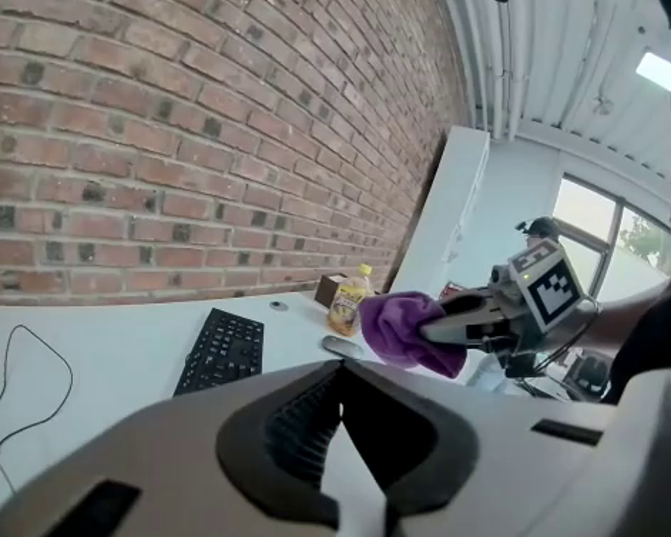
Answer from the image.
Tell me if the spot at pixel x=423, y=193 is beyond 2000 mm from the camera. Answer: Nope
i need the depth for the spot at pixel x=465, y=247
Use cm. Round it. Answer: Roughly 211 cm
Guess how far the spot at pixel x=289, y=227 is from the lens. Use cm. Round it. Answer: Roughly 66 cm
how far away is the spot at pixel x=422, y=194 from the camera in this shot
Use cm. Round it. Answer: Roughly 141 cm
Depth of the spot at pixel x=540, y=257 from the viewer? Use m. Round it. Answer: Roughly 0.18 m
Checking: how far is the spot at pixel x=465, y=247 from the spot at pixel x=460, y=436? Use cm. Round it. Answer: Roughly 249 cm
